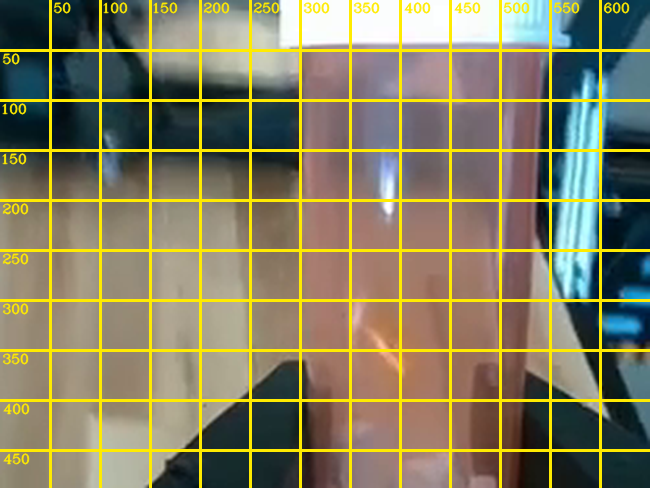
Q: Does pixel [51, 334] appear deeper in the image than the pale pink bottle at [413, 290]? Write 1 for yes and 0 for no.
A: 1
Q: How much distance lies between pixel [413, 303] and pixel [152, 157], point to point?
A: approximately 20.2 inches
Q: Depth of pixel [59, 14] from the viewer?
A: approximately 19.4 inches
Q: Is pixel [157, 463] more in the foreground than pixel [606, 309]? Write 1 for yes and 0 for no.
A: 1
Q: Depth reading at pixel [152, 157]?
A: approximately 22.8 inches
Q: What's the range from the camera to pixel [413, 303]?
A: approximately 3.3 inches
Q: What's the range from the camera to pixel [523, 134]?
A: approximately 3.3 inches
